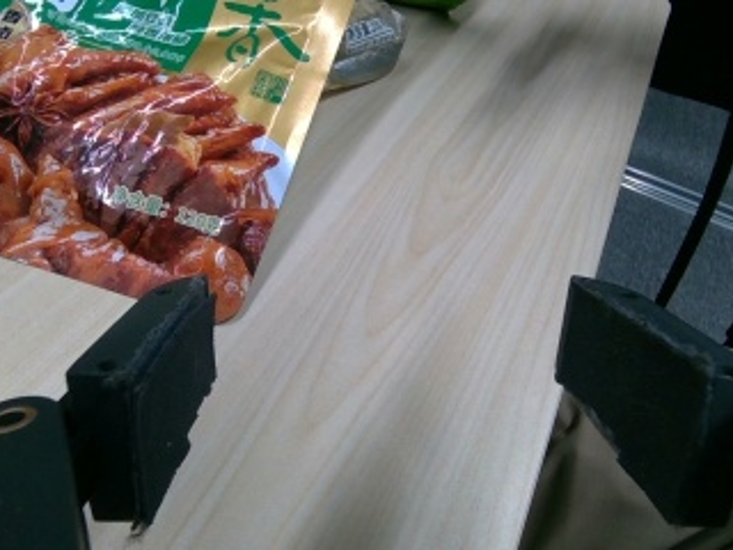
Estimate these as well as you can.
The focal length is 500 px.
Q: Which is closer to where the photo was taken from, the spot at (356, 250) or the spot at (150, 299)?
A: Looks like the spot at (150, 299).
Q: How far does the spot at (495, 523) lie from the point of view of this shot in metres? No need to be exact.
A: Close to 0.15 m.
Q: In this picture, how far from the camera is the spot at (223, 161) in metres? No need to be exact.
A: It's roughly 0.19 m from the lens.
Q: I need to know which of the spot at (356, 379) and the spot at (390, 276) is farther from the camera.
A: Farther: the spot at (390, 276)
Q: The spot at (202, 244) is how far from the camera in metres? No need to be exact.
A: It's about 0.18 m away.
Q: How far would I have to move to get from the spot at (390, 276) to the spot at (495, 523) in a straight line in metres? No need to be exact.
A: Somewhere around 0.09 m.
